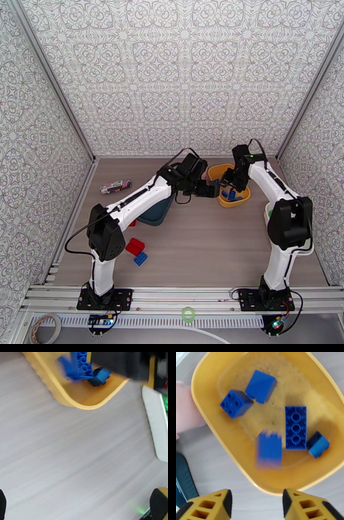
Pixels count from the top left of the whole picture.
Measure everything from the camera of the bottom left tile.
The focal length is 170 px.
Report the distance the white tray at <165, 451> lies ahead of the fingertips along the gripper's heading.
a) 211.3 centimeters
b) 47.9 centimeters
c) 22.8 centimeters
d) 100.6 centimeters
c) 22.8 centimeters

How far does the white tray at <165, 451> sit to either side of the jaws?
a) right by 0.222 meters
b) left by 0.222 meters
a) right by 0.222 meters

